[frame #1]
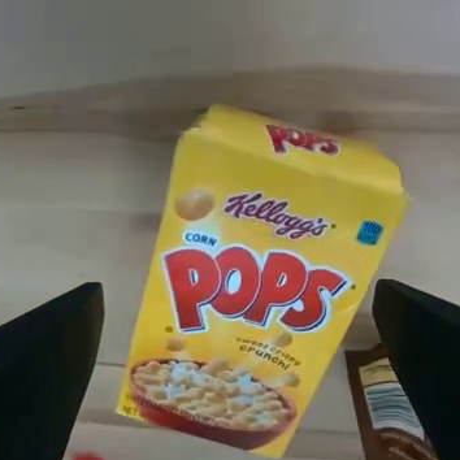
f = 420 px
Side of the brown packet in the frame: right.
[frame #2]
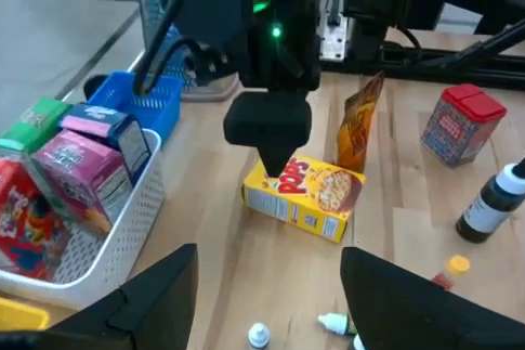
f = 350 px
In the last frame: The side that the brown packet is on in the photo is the right.
